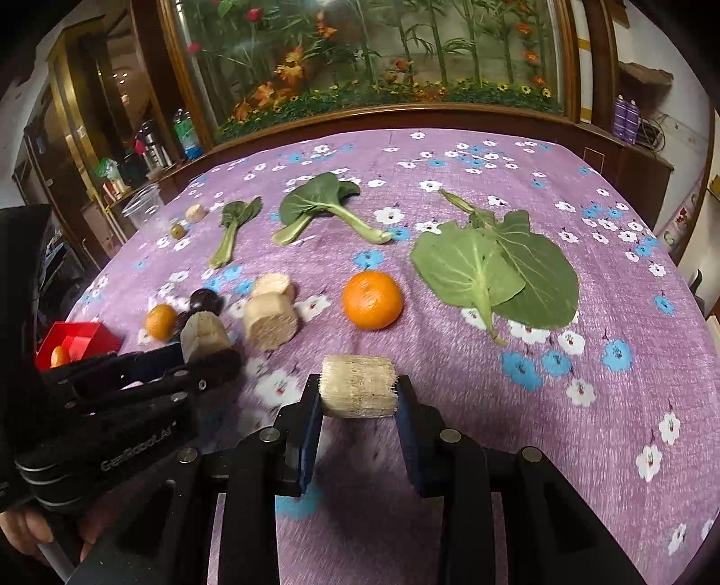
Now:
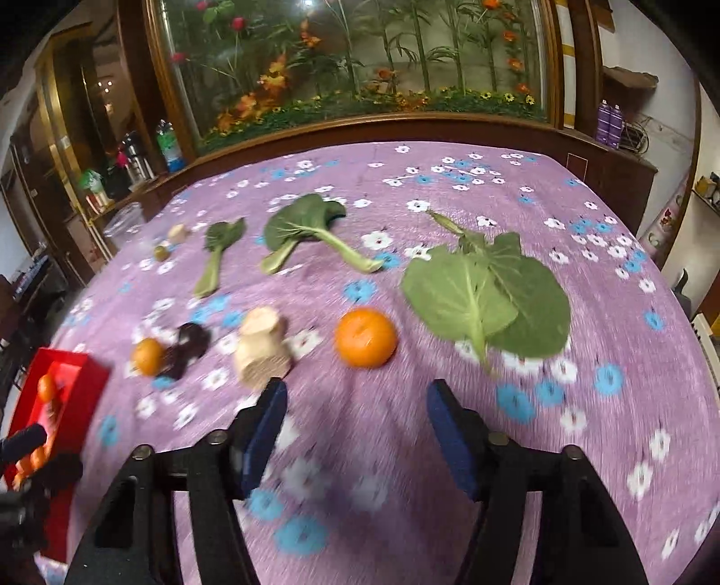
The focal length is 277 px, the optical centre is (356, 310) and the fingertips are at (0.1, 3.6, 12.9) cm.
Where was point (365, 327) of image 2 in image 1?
[371, 289]
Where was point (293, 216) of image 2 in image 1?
[308, 194]
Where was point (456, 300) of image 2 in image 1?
[463, 270]
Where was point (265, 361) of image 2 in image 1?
[273, 319]
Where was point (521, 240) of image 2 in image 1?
[531, 219]
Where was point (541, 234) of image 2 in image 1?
[551, 216]
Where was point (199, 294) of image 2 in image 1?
[213, 265]
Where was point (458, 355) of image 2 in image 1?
[465, 321]
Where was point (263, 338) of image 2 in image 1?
[272, 298]
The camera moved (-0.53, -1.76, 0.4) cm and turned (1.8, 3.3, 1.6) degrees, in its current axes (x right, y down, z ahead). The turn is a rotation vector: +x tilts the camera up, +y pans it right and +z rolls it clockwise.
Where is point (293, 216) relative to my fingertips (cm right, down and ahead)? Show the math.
Match in image 1: (308, 194)
Lens distortion: too large to triangulate
Depth by eye ~ 29.0 cm
Right of the camera ~ -7.0 cm
Down from the camera ~ -10.5 cm
Offset = (right, down, depth) - fingertips = (-7.0, -10.5, 29.0) - (0.1, 3.6, 12.9) = (-7.1, -14.1, 16.1) cm
Between the fingers? no
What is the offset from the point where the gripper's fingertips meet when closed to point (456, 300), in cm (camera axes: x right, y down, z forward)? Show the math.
Match in image 1: (463, 270)
Lens distortion: too large to triangulate
Depth by eye ~ 17.6 cm
Right of the camera ~ 6.7 cm
Down from the camera ~ -0.7 cm
Offset = (right, down, depth) - fingertips = (6.7, -0.7, 17.6) - (0.1, 3.6, 12.9) = (6.6, -4.3, 4.7) cm
Between the fingers? no
